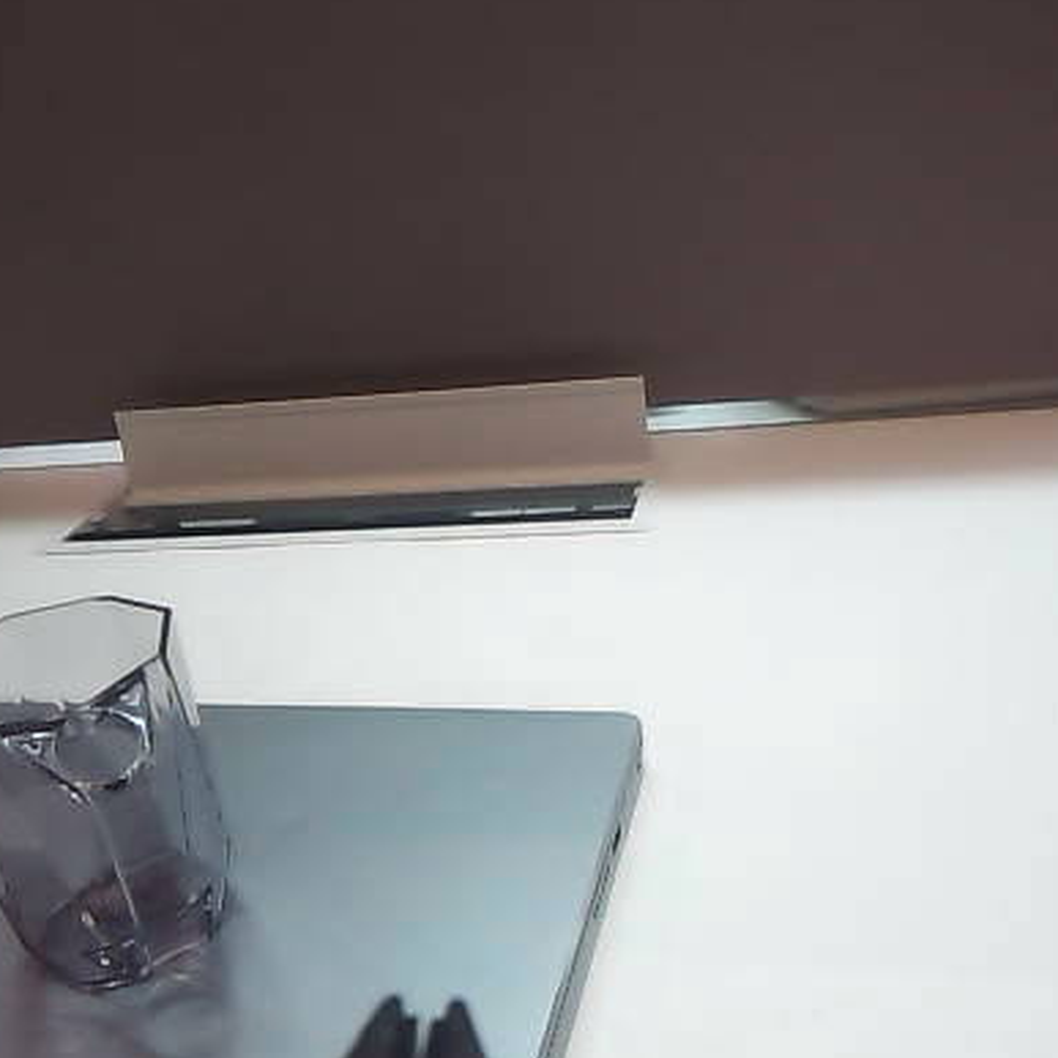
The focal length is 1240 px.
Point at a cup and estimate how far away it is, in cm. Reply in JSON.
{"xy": [50, 728], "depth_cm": 34.3}
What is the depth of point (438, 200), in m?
0.76
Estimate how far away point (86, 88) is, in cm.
76.1
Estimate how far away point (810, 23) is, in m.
0.67
